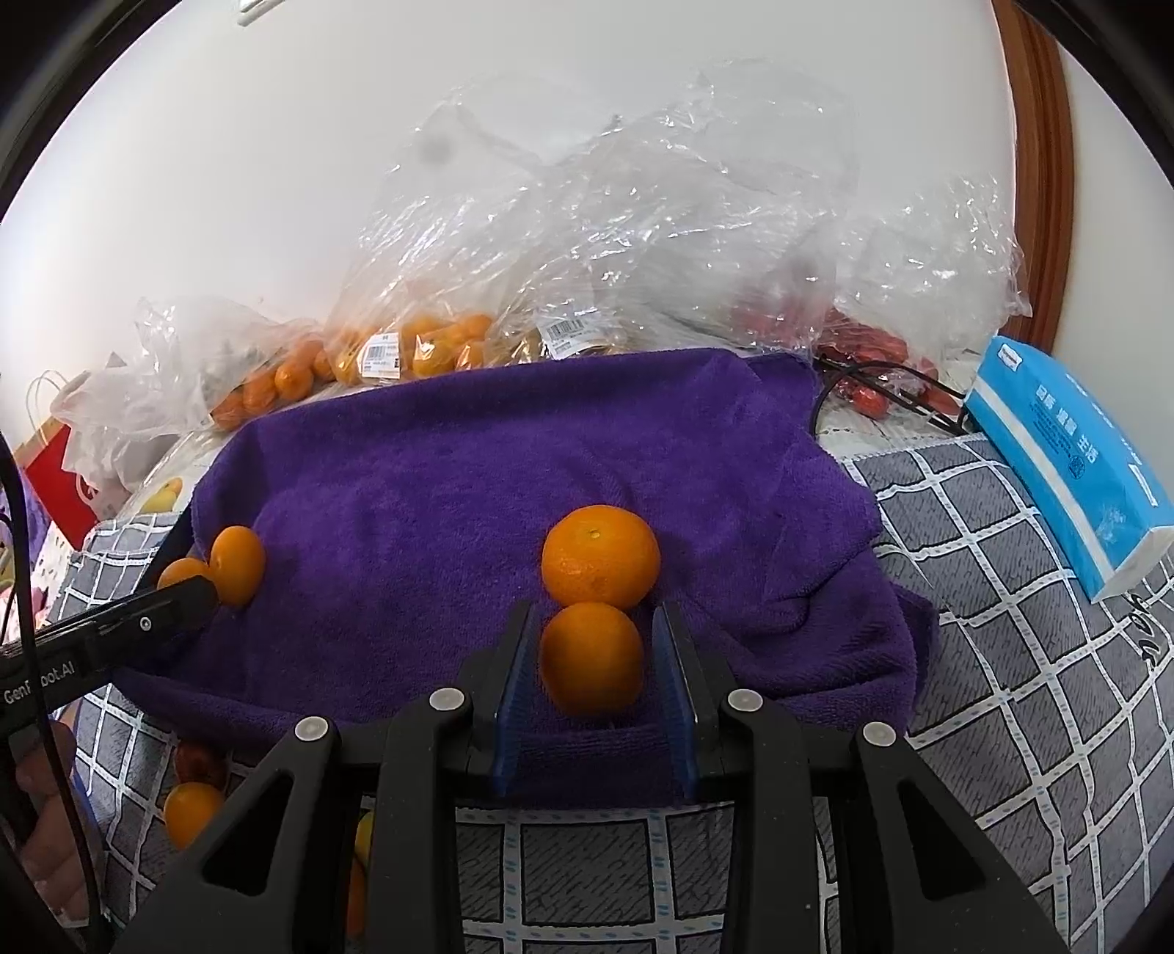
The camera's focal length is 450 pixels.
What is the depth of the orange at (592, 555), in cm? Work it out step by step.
Actual span ~ 3.9 cm
Endpoints: (542, 552), (659, 560)
Span in the image = sqrt((659 - 542)**2 + (560 - 552)**2) = 117 px
Depth = focal length * actual span / span in the image = 450 * 3.9 / 117 = 15.0 cm
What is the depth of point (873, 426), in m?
0.232
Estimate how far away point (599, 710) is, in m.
0.117
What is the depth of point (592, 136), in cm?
28.6
